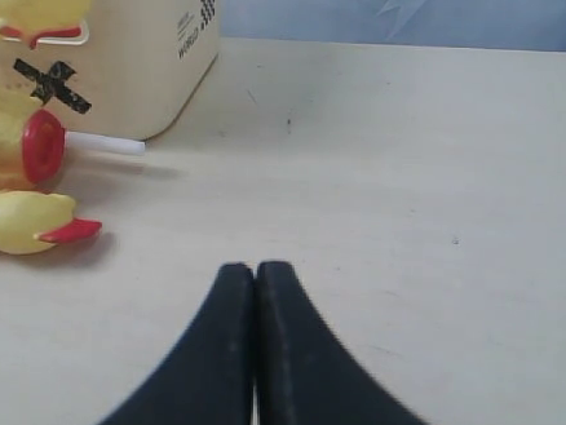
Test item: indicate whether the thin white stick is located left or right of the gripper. Left
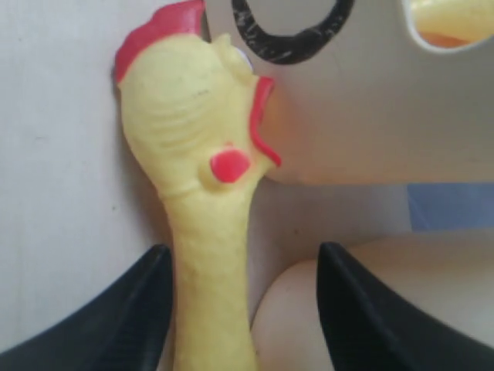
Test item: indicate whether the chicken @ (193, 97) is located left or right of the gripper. Left
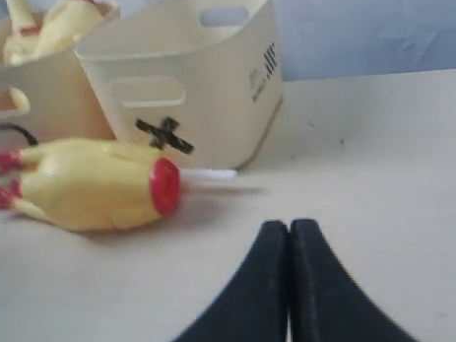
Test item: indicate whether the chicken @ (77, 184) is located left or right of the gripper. Left
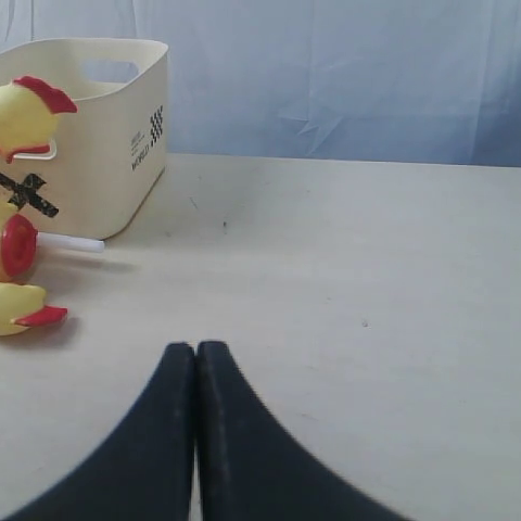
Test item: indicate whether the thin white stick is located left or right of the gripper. Left
